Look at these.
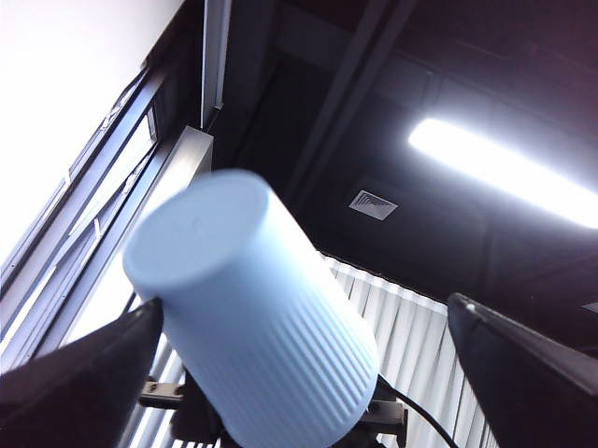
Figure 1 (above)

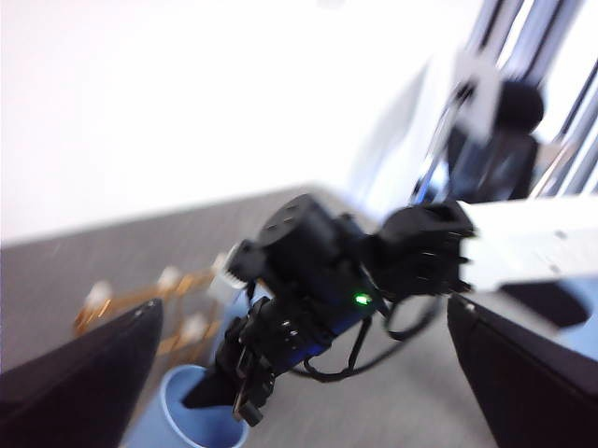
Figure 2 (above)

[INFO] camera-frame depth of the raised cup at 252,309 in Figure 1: 5 inches
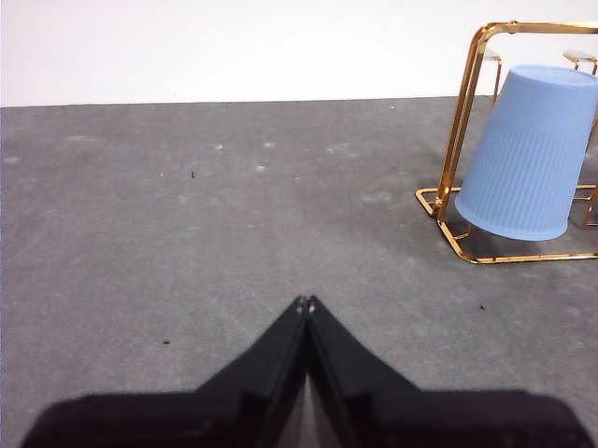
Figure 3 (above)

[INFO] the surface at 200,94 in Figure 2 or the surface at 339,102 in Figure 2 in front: the surface at 200,94 in Figure 2
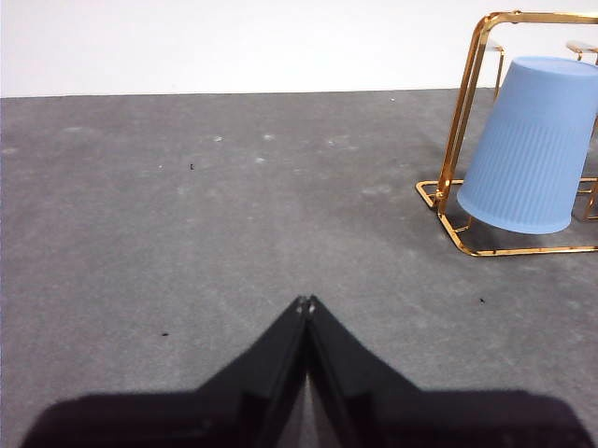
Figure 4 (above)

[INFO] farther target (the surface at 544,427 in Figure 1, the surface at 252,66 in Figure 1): the surface at 252,66 in Figure 1
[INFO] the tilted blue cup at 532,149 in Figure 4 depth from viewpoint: 11 inches
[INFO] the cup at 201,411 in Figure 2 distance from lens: 16 inches
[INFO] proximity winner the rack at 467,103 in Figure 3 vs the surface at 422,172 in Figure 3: the rack at 467,103 in Figure 3
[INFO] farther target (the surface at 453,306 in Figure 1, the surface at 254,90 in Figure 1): the surface at 254,90 in Figure 1
